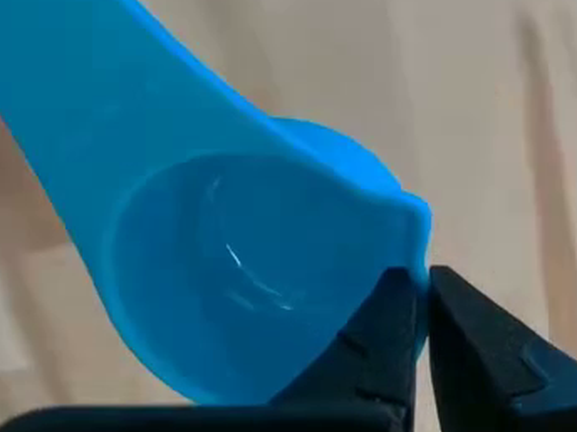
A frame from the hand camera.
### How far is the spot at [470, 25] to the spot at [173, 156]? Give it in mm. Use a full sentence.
The spot at [470, 25] and the spot at [173, 156] are 137 mm apart.

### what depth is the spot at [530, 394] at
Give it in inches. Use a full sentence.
The spot at [530, 394] sits 2.2 in from the camera.

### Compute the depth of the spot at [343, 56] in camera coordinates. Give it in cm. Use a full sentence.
Seen from the camera, the spot at [343, 56] lies at a depth of 19.8 cm.

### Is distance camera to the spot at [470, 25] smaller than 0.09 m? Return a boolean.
False

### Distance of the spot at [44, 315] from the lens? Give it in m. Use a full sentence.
Along the camera's viewing axis, the spot at [44, 315] is 0.243 m out.

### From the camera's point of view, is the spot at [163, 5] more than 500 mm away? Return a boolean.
False

